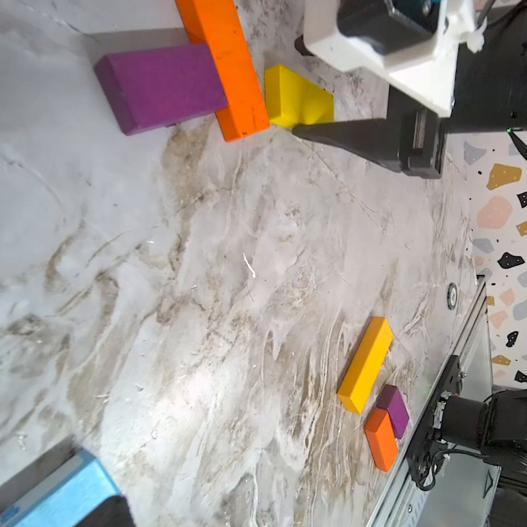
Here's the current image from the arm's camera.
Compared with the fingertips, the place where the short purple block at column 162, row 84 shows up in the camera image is higher.
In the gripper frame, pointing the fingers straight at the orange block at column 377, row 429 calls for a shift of 0.068 m right and 0.184 m down.
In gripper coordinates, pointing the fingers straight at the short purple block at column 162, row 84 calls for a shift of 0.071 m left and 0.098 m up.
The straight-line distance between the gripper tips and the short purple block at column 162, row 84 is 0.183 m.
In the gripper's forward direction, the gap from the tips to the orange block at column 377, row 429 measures 0.214 m.
